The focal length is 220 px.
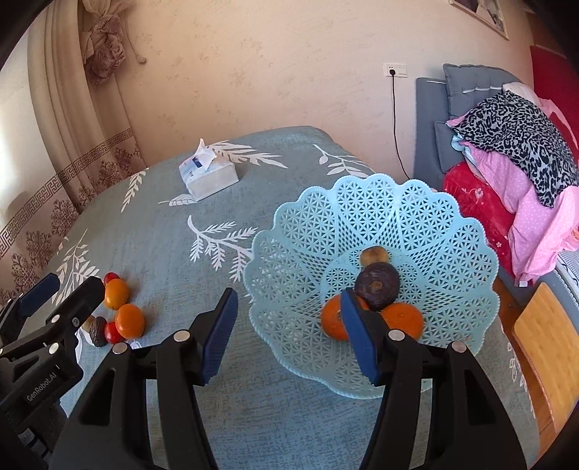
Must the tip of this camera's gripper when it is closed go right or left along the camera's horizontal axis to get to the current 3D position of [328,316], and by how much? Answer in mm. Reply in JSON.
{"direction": "right", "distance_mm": 30}

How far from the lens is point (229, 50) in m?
0.77

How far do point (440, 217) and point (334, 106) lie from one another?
44.09 inches

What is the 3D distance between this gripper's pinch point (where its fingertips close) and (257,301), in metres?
0.04

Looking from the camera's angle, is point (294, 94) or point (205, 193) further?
point (294, 94)

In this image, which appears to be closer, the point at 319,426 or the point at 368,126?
the point at 319,426

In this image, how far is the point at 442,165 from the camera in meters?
1.09

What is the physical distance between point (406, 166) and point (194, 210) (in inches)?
59.33

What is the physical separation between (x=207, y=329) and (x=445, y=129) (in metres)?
1.47

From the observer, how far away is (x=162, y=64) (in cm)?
72.2

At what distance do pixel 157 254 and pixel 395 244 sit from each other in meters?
0.32

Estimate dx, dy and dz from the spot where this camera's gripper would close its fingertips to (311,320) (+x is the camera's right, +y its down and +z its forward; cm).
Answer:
(2.0, 3.5, 5.2)

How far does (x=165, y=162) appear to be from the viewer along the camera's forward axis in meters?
0.52

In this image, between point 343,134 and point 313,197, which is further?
point 343,134

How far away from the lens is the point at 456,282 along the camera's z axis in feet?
0.50

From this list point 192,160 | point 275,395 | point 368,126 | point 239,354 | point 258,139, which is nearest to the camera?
point 275,395

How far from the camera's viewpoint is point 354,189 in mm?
236

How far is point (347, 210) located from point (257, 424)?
0.741ft

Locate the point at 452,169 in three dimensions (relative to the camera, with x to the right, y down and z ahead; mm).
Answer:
(1005, -416, 1031)

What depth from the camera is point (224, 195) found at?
1.206 ft

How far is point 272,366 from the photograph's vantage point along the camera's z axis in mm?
162

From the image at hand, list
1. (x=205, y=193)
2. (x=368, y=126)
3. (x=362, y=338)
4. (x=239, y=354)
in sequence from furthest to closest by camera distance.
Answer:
1. (x=368, y=126)
2. (x=205, y=193)
3. (x=239, y=354)
4. (x=362, y=338)

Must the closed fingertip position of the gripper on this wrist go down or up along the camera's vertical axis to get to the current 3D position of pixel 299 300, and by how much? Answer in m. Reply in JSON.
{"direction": "down", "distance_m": 0.020}

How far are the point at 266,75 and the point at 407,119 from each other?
0.92 metres

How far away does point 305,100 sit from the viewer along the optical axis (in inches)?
39.83

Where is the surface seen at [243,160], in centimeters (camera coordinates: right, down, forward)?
(-9.6, -17.1, 46.9)

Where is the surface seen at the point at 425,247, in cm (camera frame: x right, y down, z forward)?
(14.2, 1.0, 19.7)
